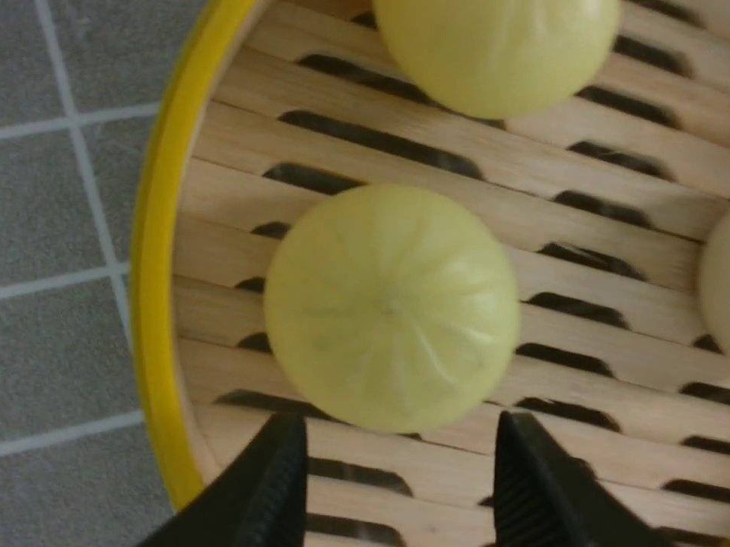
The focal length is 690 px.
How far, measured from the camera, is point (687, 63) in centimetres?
18.2

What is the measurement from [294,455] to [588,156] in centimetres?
11.9

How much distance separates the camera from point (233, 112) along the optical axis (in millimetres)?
160

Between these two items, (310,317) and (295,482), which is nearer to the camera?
(295,482)

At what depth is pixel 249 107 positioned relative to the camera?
161 mm

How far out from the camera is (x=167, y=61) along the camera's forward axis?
18.5cm

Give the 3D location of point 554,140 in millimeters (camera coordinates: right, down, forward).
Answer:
(49, -34, 177)

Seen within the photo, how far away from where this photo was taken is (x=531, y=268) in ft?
0.579

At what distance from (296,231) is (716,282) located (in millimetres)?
109

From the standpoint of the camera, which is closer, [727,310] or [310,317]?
[310,317]

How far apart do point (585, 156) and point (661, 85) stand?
2.8 centimetres

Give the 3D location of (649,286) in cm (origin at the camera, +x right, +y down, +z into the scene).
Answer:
(7.6, 0.3, 18.3)

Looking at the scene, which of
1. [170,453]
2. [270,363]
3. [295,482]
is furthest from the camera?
[270,363]

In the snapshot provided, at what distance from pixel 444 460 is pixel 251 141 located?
0.298 ft

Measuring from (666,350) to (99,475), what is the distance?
156 mm

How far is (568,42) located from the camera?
0.457 feet

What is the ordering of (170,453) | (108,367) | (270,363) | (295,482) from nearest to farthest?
1. (295,482)
2. (170,453)
3. (270,363)
4. (108,367)

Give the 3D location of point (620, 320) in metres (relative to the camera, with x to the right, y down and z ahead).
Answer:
(0.068, 0.013, 0.183)

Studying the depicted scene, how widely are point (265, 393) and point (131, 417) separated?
4.7 cm

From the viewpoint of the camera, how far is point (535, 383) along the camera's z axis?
0.176 meters

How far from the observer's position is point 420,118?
16.9cm

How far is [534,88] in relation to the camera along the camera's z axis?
0.145 m

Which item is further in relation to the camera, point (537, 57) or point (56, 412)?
point (56, 412)
